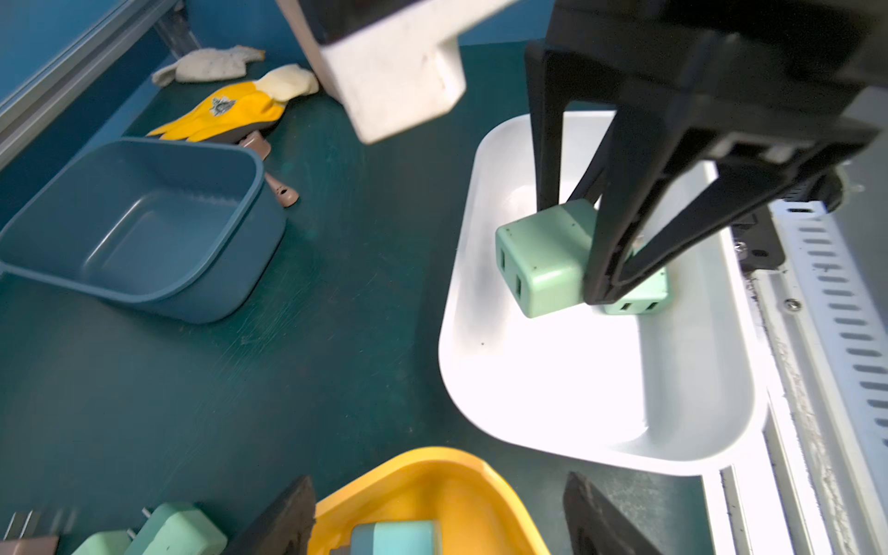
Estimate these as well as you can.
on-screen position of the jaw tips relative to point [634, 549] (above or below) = above
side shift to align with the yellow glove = left by 9.1 inches
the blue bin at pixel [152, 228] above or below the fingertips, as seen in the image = above
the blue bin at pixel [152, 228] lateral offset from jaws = left by 12.5 inches
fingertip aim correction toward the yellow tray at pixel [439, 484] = right by 0.0 inches, down by 3.5 inches
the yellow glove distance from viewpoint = 14.6 inches
